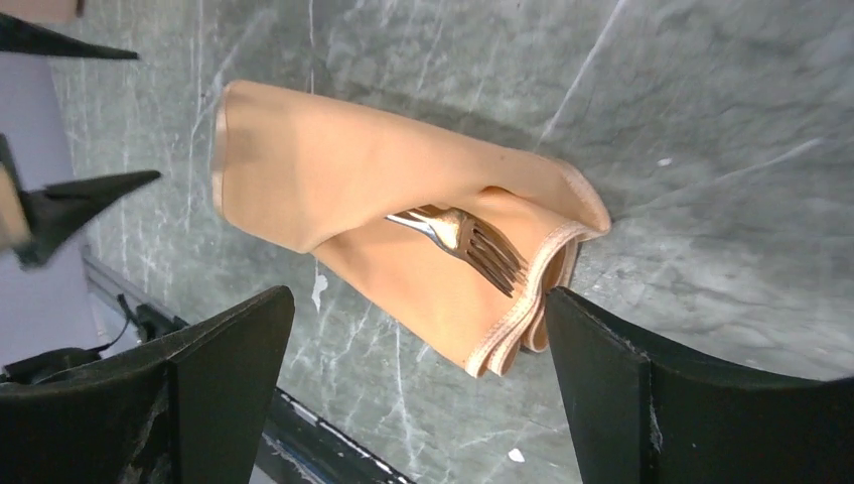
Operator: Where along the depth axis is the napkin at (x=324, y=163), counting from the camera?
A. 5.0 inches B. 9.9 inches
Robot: B.
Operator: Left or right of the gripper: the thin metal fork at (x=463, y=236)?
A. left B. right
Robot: B.
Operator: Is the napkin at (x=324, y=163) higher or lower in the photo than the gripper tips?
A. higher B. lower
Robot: A.
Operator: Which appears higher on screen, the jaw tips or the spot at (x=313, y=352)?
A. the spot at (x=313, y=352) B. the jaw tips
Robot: B.
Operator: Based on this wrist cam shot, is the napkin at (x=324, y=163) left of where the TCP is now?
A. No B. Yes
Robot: B.
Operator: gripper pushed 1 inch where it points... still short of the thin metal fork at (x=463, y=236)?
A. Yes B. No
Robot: A.
